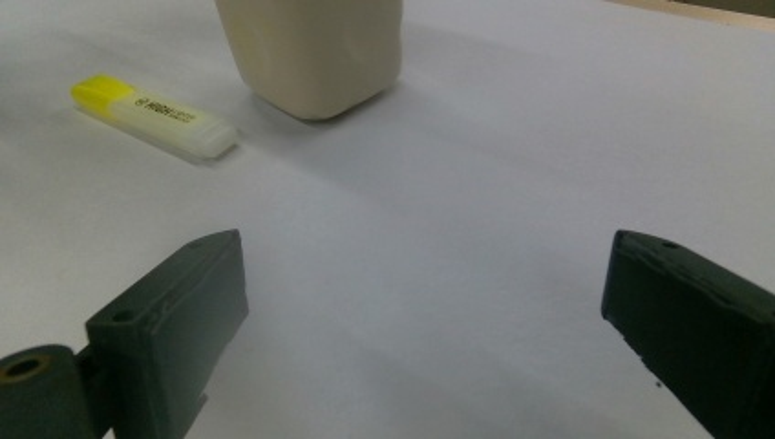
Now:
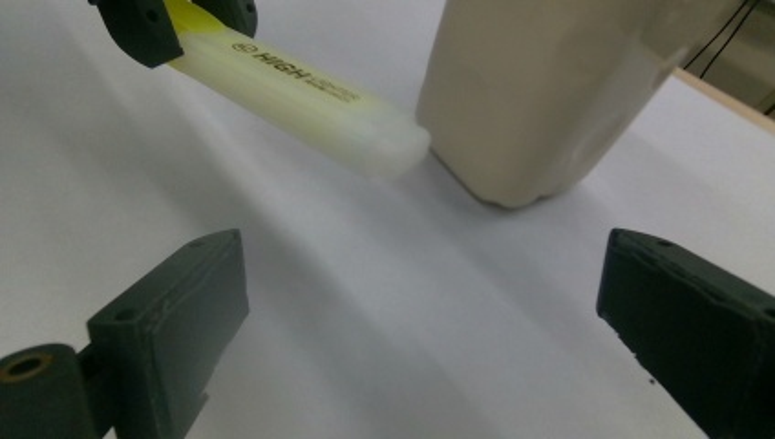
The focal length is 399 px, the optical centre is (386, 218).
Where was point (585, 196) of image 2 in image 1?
[410, 91]
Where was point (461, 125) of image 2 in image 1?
[257, 62]
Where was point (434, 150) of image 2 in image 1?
[262, 98]
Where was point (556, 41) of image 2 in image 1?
out of view
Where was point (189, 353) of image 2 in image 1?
on the gripper
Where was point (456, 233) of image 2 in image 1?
[285, 153]
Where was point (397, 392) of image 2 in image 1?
hidden
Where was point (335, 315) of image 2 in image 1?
[173, 239]
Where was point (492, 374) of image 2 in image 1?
[313, 240]
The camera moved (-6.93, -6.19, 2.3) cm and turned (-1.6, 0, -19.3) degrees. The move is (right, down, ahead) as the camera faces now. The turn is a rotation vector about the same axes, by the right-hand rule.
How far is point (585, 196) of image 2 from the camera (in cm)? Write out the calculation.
Match in image 1: (410, 91)
Lens distortion: small
Corrected for the turn = (410, 91) rotated by (1.6, 0, 19.3) degrees = (453, 94)
Shift in x = 453 - 585 = -132 px
Pixels from centre = 453 - 386 = 67 px
Depth = (focal length * move right - pixels from centre * move ahead) / shift = (399 * (-6.93) - 67 * 2.3) / (-132) = (-2765.07 - 154.1) / (-132) = -2919.17 / (-132) = 22.1 cm
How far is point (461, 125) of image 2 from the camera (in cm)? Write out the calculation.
Match in image 1: (257, 62)
Lens distortion: small
Corrected for the turn = (257, 62) rotated by (1.6, 0, 19.3) degrees = (317, 15)
Shift in x = 317 - 461 = -144 px
Pixels from centre = 317 - 386 = -69 px
Depth = (focal length * move right - pixels from centre * move ahead) / shift = (399 * (-6.93) - (-69) * 2.3) / (-144) = (-2765.07 - (-158.7)) / (-144) = -2606.37 / (-144) = 18.1 cm
